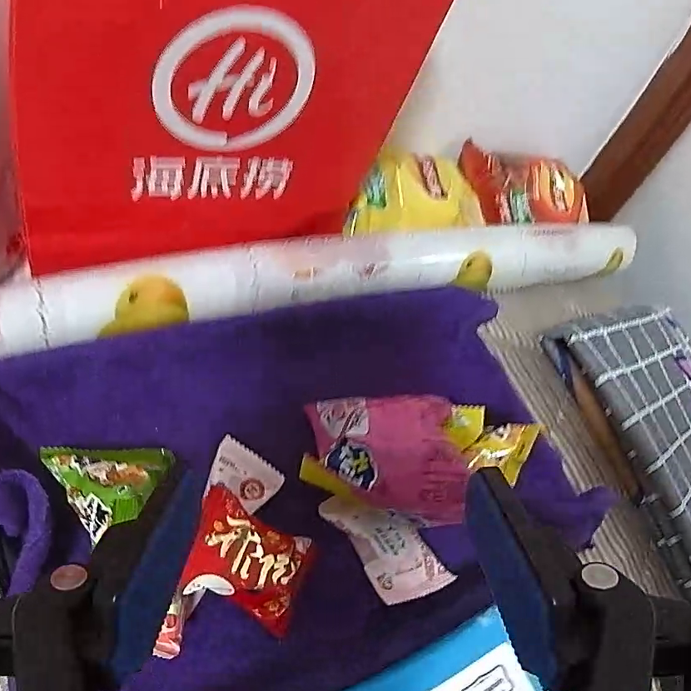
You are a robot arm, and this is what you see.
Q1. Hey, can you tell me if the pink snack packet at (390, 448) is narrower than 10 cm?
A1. Yep.

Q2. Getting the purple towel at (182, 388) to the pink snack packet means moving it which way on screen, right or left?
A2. right

